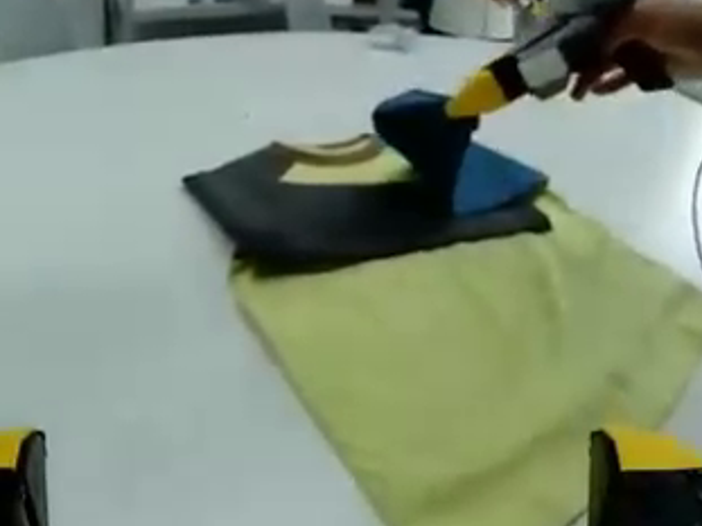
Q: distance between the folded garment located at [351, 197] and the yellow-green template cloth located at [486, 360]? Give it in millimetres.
That's roughly 201 millimetres.

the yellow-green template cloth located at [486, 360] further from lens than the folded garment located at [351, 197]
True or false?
false

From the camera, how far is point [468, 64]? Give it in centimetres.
About 109.4 centimetres.

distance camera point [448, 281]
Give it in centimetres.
The depth is 34.1 centimetres.

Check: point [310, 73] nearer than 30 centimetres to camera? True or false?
false

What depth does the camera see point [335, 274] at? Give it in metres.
Approximately 0.330 metres.

